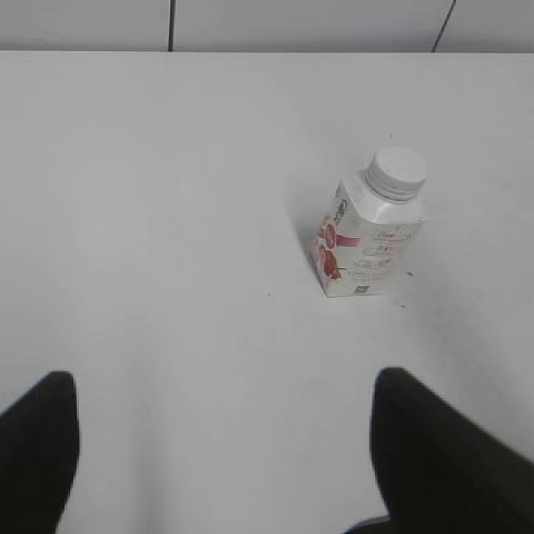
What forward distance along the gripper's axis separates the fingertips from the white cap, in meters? 0.244 meters
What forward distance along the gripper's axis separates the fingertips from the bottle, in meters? 0.246 meters
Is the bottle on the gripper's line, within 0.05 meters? no
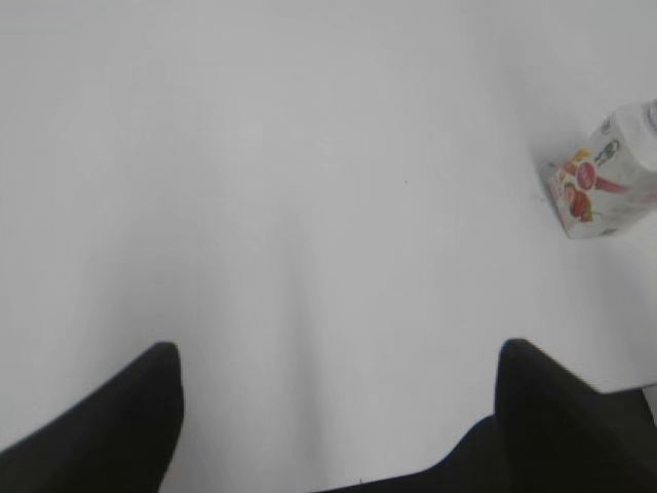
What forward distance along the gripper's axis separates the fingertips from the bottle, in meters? 0.217 meters
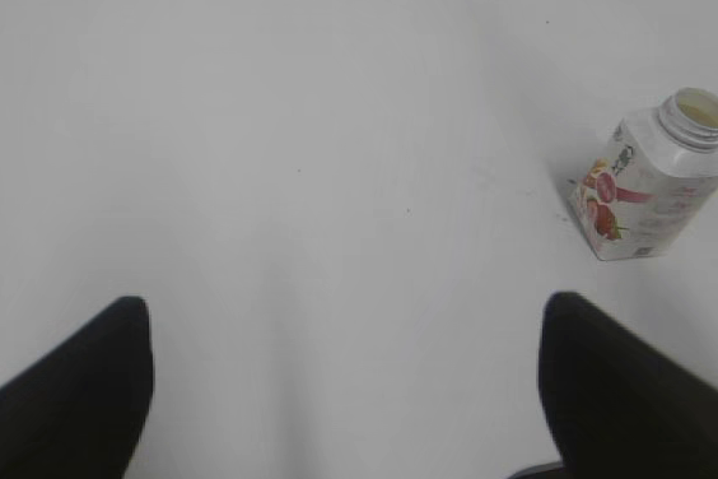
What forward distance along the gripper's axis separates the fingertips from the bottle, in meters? 0.213 meters
